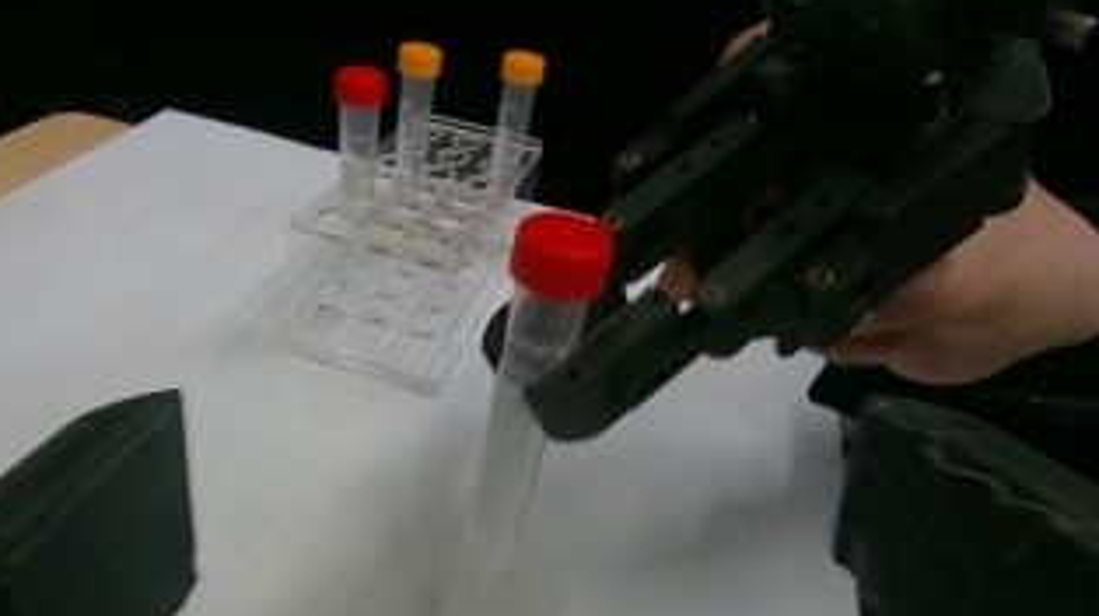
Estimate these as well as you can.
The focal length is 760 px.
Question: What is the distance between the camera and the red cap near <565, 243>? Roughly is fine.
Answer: Approximately 6 in.

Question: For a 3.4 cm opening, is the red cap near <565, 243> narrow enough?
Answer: Yes

